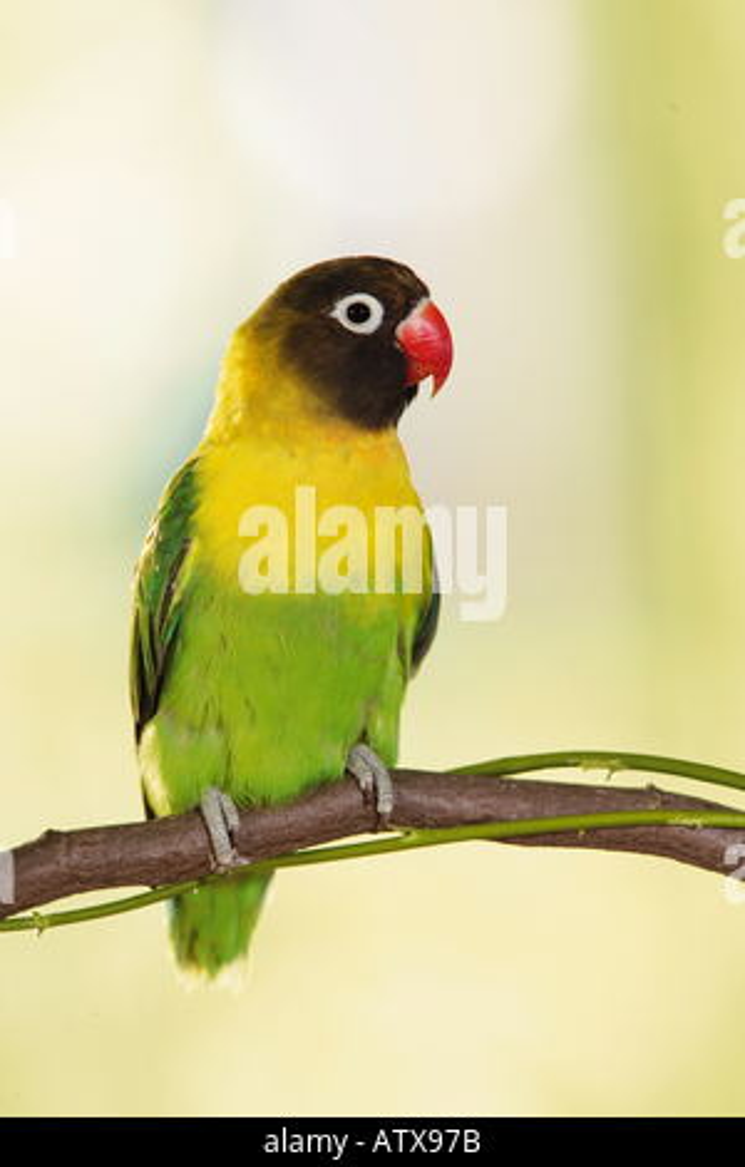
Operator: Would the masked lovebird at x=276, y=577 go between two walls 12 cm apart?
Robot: yep
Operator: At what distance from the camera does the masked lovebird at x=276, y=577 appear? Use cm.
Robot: The camera is 27.4 cm from the masked lovebird at x=276, y=577.
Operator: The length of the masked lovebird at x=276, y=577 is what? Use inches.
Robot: I'd guess 5.5 in.
